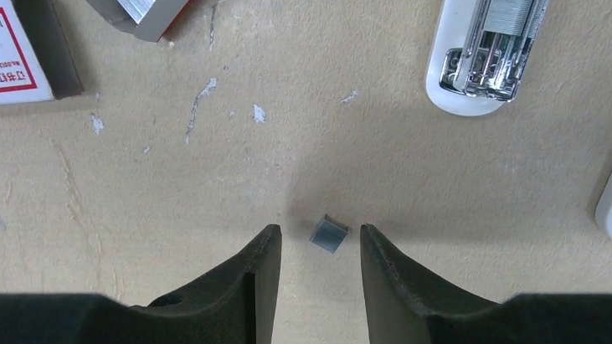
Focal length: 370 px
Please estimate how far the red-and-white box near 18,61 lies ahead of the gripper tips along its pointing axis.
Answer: I'd say 0.036 m.
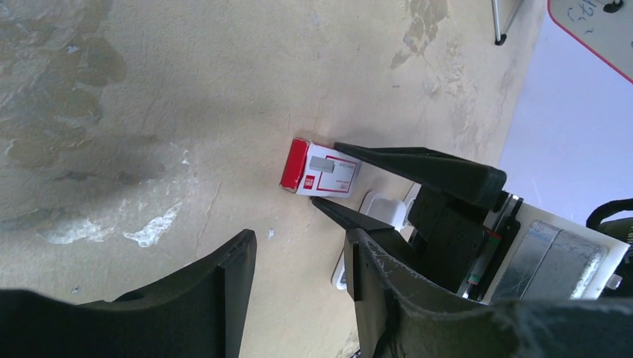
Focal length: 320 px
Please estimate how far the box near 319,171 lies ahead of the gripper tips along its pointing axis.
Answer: I'd say 0.081 m.
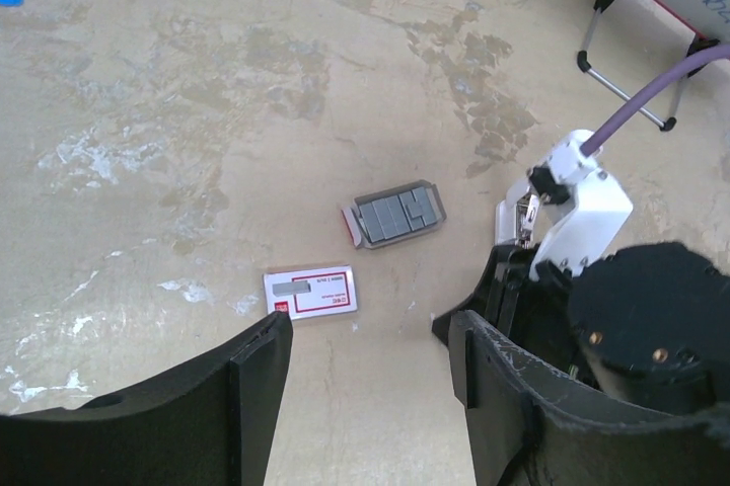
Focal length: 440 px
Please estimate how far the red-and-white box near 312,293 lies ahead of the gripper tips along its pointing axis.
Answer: I'd say 0.119 m.
